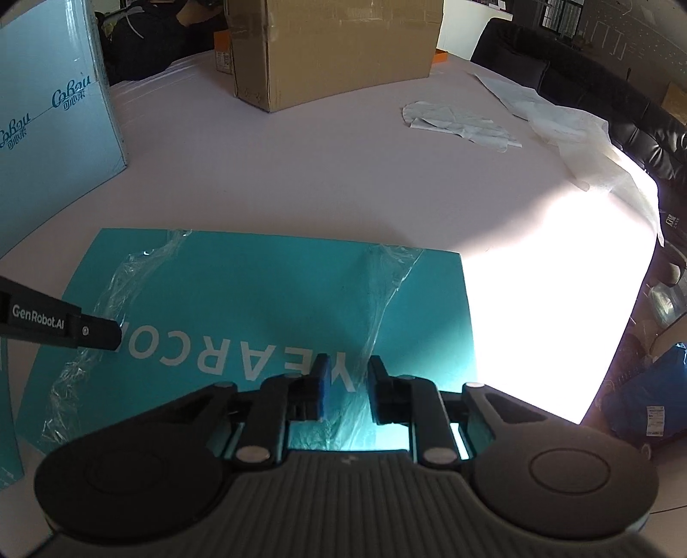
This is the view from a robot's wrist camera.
Which one is more in the foreground, the spot at pixel [151, 62] or the spot at pixel [234, 319]? -> spot at pixel [234, 319]
Depth of the spot at pixel [338, 118] minus depth of the spot at pixel [217, 305]? (Unit: centimetres) Digits only. -> 23.0
The spot at pixel [234, 319] and the spot at pixel [217, 305]: distance? (Unit: centimetres) Digits only. -> 1.3
